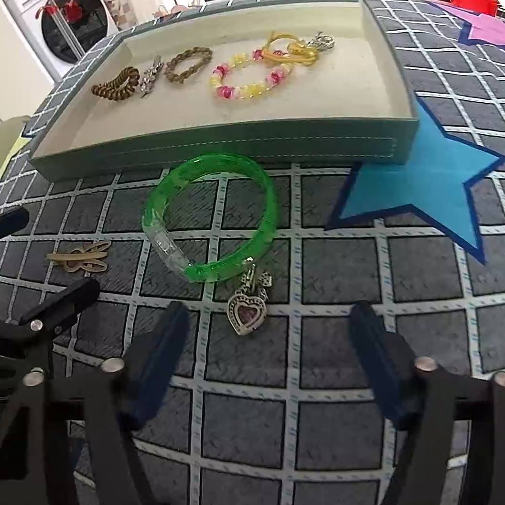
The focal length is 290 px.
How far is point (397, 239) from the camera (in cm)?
13.8
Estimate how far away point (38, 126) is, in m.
0.283
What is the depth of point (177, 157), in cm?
17.4
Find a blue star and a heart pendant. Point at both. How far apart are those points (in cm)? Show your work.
Blue star: at (431, 187), depth ≈ 14.8 cm
Heart pendant: at (247, 311), depth ≈ 13.1 cm
Gap across the image ≈ 12.0 cm
Depth gap = 14.8 - 13.1 = 1.7 cm
Straight-line distance = √(gap across the image² + depth gap²) = √(12.0² + 1.7²) = 12.1 cm
